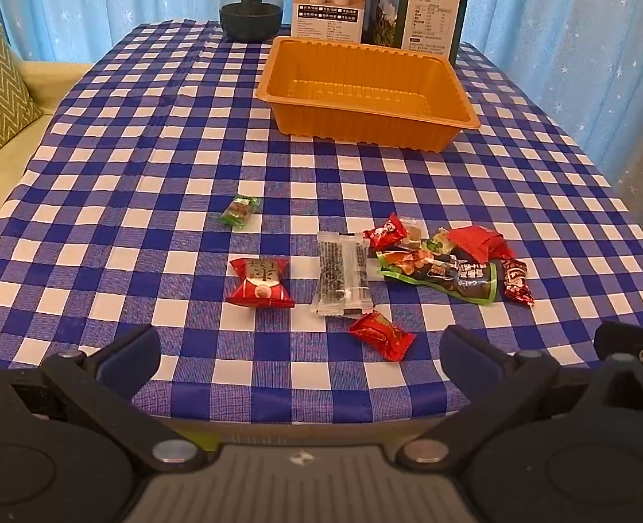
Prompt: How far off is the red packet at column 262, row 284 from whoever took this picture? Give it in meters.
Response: about 0.334m

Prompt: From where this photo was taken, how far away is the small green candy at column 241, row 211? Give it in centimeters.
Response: about 41.2cm

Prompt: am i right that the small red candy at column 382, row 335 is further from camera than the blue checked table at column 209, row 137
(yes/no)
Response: no

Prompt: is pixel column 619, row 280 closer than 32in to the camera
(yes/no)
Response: yes

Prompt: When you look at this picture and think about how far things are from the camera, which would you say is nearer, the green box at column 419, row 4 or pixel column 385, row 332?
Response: pixel column 385, row 332

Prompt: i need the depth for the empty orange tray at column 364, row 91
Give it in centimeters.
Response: about 63.2cm

